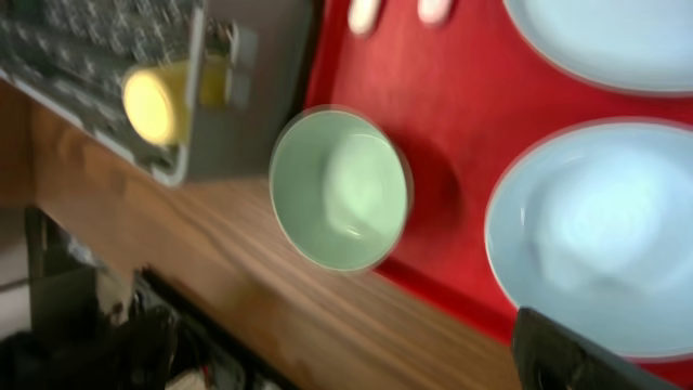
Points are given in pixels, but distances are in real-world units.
Between the spot at column 322, row 346 and the spot at column 219, row 300, the distance is 155 millimetres.
The spot at column 322, row 346 and the spot at column 575, row 55 differ in depth, and the closer of them is the spot at column 575, row 55.
In camera coordinates, the spot at column 196, row 103 has a depth of 248 millimetres.
The depth gap between the spot at column 547, row 261 and the farther spot at column 219, row 300 is 206 millimetres.
The spot at column 340, row 148 appears at a camera distance of 297 millimetres.
The depth of the spot at column 557, row 75 is 212 millimetres.
